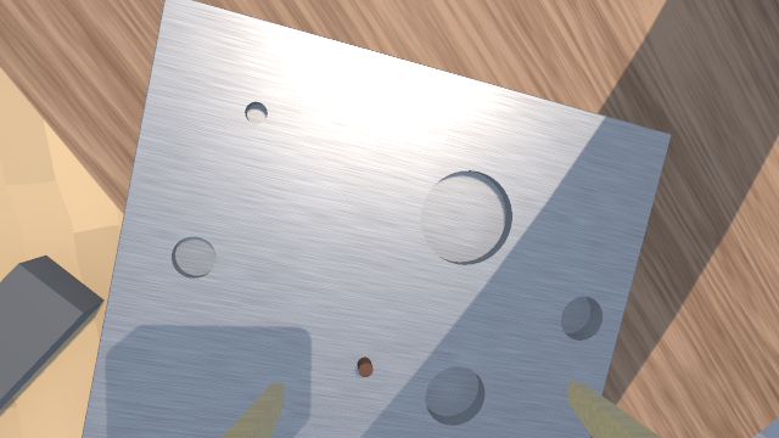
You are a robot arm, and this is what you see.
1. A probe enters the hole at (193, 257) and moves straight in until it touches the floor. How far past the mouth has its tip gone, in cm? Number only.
0.5
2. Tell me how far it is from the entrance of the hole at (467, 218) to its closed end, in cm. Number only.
0.7
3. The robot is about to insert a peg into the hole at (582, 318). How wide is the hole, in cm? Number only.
2.0
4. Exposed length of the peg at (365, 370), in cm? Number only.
0.6
